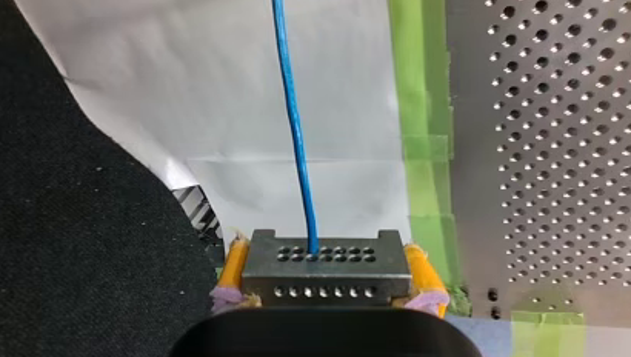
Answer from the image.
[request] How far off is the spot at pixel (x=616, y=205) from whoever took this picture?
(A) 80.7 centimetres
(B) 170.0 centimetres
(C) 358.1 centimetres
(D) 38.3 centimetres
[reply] (D) 38.3 centimetres
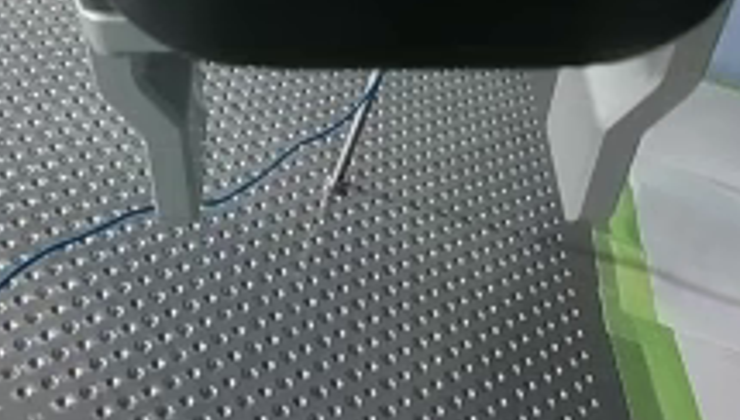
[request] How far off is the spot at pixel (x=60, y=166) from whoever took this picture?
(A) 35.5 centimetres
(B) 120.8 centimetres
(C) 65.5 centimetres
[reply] (C) 65.5 centimetres
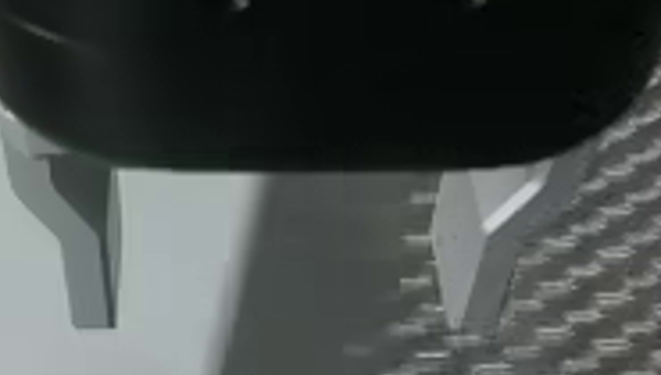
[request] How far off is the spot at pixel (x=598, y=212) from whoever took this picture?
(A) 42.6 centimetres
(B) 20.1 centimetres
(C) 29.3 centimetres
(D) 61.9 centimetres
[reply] (A) 42.6 centimetres
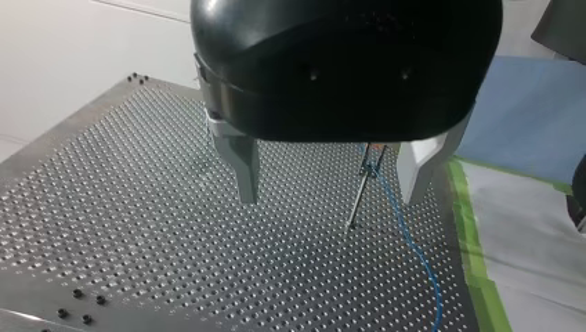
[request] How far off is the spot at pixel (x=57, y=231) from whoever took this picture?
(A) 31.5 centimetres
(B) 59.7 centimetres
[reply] (B) 59.7 centimetres
